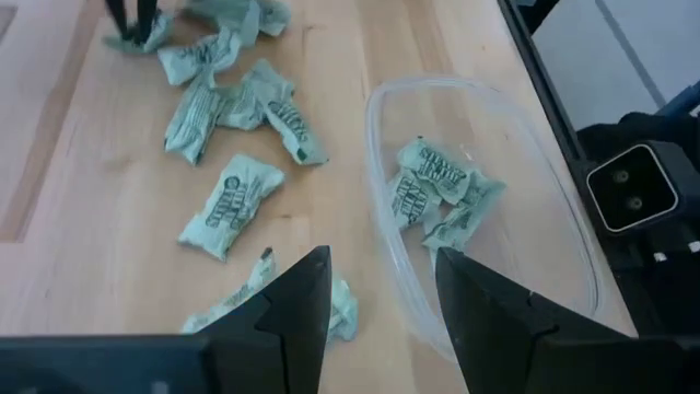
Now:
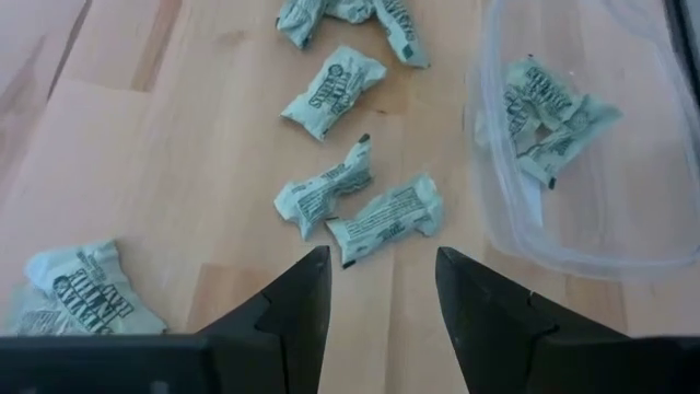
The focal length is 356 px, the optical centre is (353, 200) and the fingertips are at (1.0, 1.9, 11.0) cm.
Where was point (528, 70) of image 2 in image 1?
[421, 151]
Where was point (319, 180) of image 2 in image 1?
[222, 308]
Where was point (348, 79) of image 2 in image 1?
[245, 190]
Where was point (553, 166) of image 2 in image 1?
[459, 241]
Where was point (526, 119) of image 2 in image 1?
[426, 200]
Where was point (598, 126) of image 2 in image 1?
[490, 197]
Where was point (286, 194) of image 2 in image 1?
[189, 327]
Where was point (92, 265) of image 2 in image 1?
out of view
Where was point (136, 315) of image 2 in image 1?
out of view
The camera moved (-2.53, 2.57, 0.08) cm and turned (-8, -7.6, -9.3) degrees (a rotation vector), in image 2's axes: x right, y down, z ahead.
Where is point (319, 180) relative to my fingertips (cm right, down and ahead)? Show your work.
Same point in image 1: (222, 308)
Lens distortion: small
Corrected for the turn = (222, 308) rotated by (8, 7.6, 9.3) degrees = (265, 235)
Parallax in y = 235 - 180 = 55 px
Pixels from centre = 235 - 200 = 35 px
Depth = (focal length * move down - pixels from centre * move ahead) / parallax = (356 * 2.57 - 35 * 0.08) / 55 = (914.92 - 2.8) / 55 = 912.12 / 55 = 16.6 cm
Right of the camera = (x - centre x) * depth / focal length = (319 - 353) * 16.6 / 356 = -1.6 cm
Down from the camera = (y - centre y) * depth / focal length = (180 - 200) * 16.6 / 356 = -0.9 cm
Offset = (right, down, depth) - fingertips = (-1.6, -0.9, 16.6) - (1.0, 1.9, 11.0) = (-2.6, -2.8, 5.6) cm
Between the fingers? no
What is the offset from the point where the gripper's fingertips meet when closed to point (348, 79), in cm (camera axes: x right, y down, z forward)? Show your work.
Same point in image 1: (245, 190)
Lens distortion: small
Corrected for the turn = (245, 190) rotated by (8, 7.6, 9.3) degrees = (300, 128)
Parallax in y = 128 - 79 = 49 px
Pixels from centre = 128 - 200 = -72 px
Depth = (focal length * move down - pixels from centre * move ahead) / parallax = (356 * 2.57 - (-72) * 0.08) / 49 = (914.92 - (-5.76)) / 49 = 920.68 / 49 = 18.8 cm
Right of the camera = (x - centre x) * depth / focal length = (348 - 353) * 18.8 / 356 = -0.3 cm
Down from the camera = (y - centre y) * depth / focal length = (79 - 200) * 18.8 / 356 = -6.4 cm
Offset = (right, down, depth) - fingertips = (-0.3, -6.4, 18.8) - (1.0, 1.9, 11.0) = (-1.3, -8.3, 7.8) cm
Between the fingers? no
